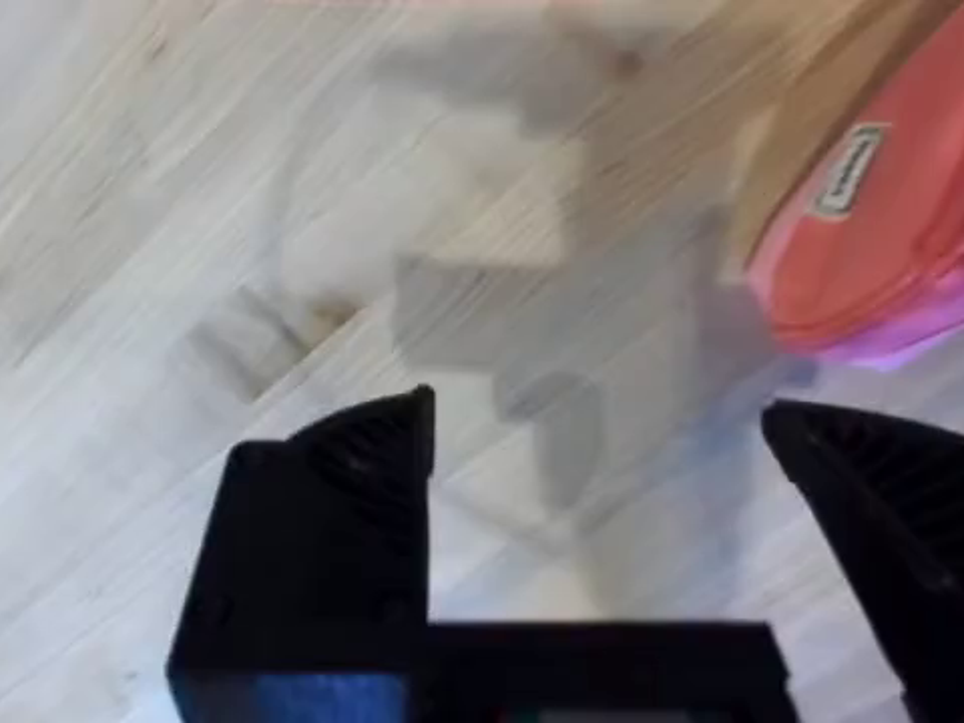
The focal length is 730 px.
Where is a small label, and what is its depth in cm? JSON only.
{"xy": [836, 199], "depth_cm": 27.5}
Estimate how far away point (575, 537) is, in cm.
36.5
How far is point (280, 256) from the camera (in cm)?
34.6
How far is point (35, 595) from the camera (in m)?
0.413
